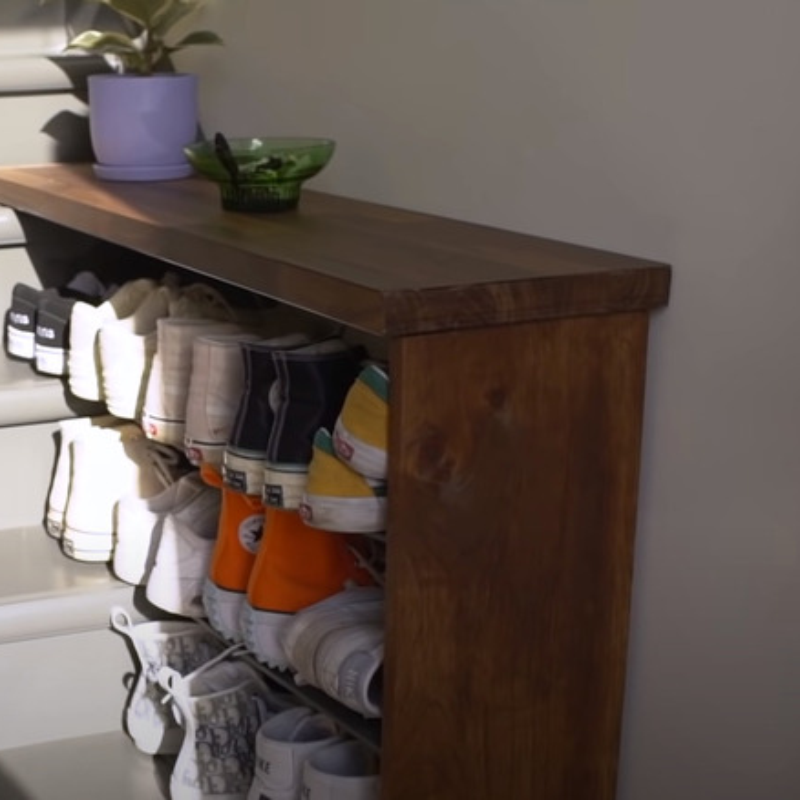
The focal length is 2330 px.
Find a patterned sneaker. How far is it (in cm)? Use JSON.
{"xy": [150, 665], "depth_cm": 233.7}
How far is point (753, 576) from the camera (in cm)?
176.9
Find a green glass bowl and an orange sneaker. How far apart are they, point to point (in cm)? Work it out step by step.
Green glass bowl: at (262, 170), depth ≈ 210.3 cm
Orange sneaker: at (231, 556), depth ≈ 213.0 cm
Offset in the image plane ≈ 35.1 cm
Depth offset = 213.0 - 210.3 = 2.7 cm
Straight-line distance = sqrt(offset in the image plane^2 + depth offset^2) = sqrt(35.1^2 + 2.7^2) = 35.2 cm
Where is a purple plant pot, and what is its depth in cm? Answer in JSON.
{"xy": [141, 125], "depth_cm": 237.1}
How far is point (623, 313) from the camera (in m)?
1.816
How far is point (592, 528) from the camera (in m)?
1.844
